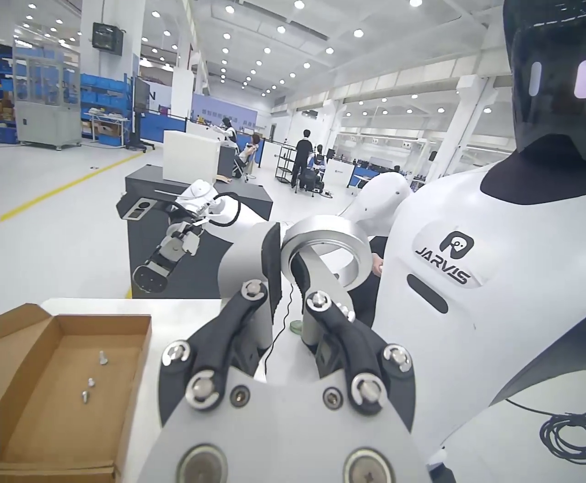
camera depth of the spot at pixel (471, 381) (centimeters): 25.9
the spot at pixel (322, 361) vs the spot at pixel (409, 36) closest: spot at pixel (322, 361)
the spot at pixel (195, 355) or the spot at pixel (153, 49) in front: spot at pixel (195, 355)
